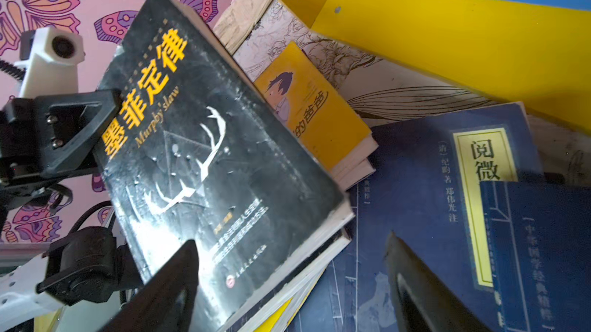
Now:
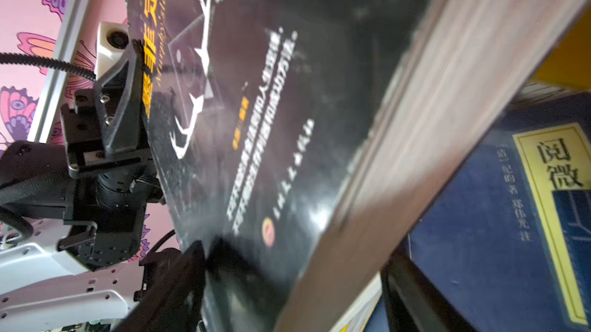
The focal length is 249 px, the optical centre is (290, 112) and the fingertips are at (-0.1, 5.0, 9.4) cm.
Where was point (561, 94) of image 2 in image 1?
[491, 104]
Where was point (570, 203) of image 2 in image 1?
[493, 191]
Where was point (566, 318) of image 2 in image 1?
[475, 282]
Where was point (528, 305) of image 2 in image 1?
[448, 272]
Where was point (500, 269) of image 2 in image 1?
[429, 244]
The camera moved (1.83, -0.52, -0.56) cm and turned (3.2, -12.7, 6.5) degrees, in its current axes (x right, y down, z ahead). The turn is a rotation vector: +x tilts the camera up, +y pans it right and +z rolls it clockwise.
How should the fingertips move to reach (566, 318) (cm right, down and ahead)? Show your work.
Match in image 1: (475, 282)
Lens distortion: small
With the camera's turn undone = (475, 282) rotated by (-3.2, 12.7, -6.5) degrees = (619, 317)
Parallax in x = 619 − 566 = 53 px
Pixels from centre = 619 − 290 = 329 px
Depth = (focal length × move right − pixels from centre × move ahead) / parallax = (249 × 1.83 − 329 × (-0.56)) / 53 = (455.67 − (-184.24)) / 53 = 639.91 / 53 = 12.1 cm
Right of the camera ≈ 13.5 cm
Down from the camera ≈ 9.4 cm
Offset = (right, down, depth) − fingertips = (13.5, 9.4, 12.1) − (-0.1, 5.0, 9.4) = (13.6, 4.4, 2.7) cm
Between the fingers? no
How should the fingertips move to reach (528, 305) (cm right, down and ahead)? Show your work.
Match in image 1: (448, 272)
Lens distortion: small
With the camera's turn undone = (448, 272) rotated by (-3.2, 12.7, -6.5) degrees = (574, 302)
Parallax in x = 574 − 528 = 46 px
Pixels from centre = 574 − 290 = 284 px
Depth = (focal length × move right − pixels from centre × move ahead) / parallax = (249 × 1.83 − 284 × (-0.56)) / 46 = (455.67 − (-159.04)) / 46 = 614.71 / 46 = 13.4 cm
Right of the camera ≈ 12.8 cm
Down from the camera ≈ 9.8 cm
Offset = (right, down, depth) − fingertips = (12.8, 9.8, 13.4) − (-0.1, 5.0, 9.4) = (12.9, 4.8, 4.0) cm
Between the fingers? no
